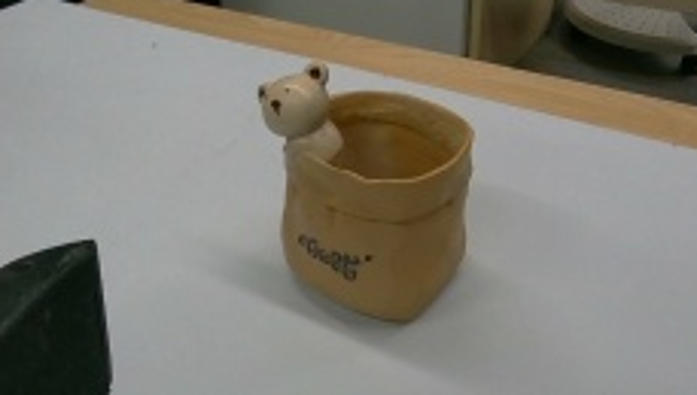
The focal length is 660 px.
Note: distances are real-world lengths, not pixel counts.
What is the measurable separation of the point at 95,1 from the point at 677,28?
1.600m

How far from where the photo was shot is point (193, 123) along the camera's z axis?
0.446 metres

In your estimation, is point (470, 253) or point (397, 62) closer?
point (470, 253)

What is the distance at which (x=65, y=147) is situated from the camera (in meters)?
0.430

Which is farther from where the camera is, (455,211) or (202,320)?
(202,320)

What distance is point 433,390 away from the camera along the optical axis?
0.260 metres

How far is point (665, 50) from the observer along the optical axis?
1.784 m

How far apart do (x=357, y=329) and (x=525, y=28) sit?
1.743m

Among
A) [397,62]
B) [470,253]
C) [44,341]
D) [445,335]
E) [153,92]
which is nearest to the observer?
[44,341]

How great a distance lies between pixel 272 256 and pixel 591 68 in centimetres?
174.8

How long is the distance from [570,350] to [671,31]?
1.771m

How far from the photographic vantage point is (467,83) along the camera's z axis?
51.2 cm

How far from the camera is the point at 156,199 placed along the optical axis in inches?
14.81

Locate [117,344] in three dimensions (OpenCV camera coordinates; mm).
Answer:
(-101, 65, 287)

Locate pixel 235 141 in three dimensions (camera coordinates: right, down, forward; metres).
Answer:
(-0.072, -0.036, 0.424)

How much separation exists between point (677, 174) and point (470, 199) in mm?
121

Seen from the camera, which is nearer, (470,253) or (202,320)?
(202,320)

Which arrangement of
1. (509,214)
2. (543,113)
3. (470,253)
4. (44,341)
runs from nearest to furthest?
1. (44,341)
2. (470,253)
3. (509,214)
4. (543,113)

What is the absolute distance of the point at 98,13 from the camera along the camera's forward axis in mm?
628

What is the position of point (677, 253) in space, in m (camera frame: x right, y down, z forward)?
(0.160, 0.028, 0.321)

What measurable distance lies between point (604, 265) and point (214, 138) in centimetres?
24.9

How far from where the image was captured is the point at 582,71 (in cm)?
186.4

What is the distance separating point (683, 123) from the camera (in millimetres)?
453
